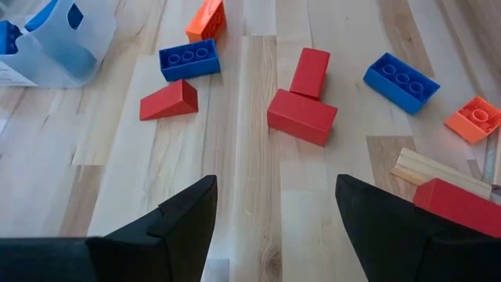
Query: Which appears later when sweeping across the photo from left to right, the orange block located at (204,28) or the blue block located at (401,83)?
Result: The blue block
Query: Reading the photo left to right like a line of English text, do you come to the blue block located at (401,83) after or before the photo's centre?
Result: After
Query: Between the red wedge block located at (173,101) and the wood block located at (416,168), which has the smaller pixel column number, counting from the image's left edge: the wood block located at (416,168) or the red wedge block located at (173,101)?
Result: The red wedge block
Query: If the red wedge block located at (173,101) and the wood block located at (416,168) were packed into a tray keeping their left-to-right order from the photo, which end would the wood block located at (416,168) go in, right or left?
Result: Right
